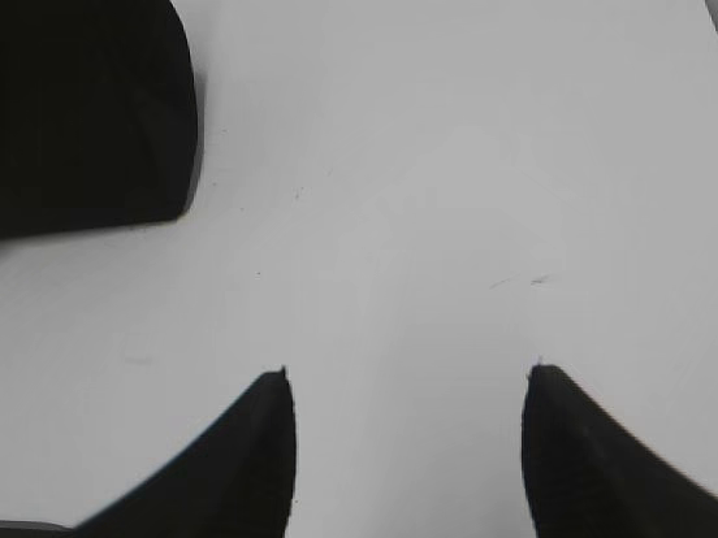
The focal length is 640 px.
Before approaching the bag at (91, 117), the arm must first move 16.5 cm to the left and 1.5 cm up.
The approach depth from the fingertips to the bag at (91, 117) is about 25.2 cm.
